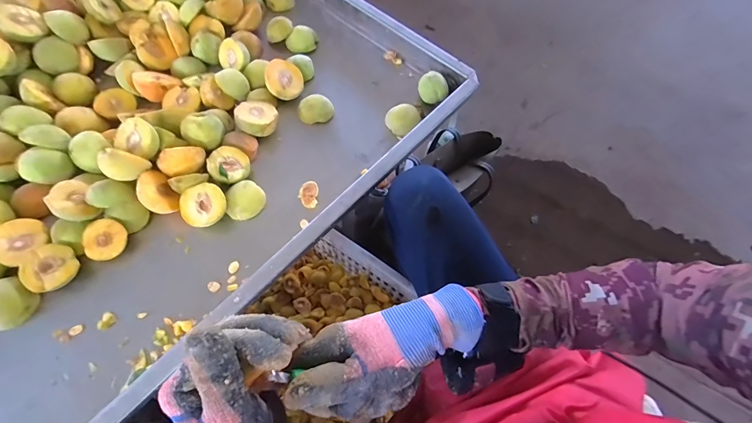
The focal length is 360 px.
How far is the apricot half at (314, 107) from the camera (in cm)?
58.6
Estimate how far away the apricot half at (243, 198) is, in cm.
50.4
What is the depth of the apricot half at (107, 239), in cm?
46.7
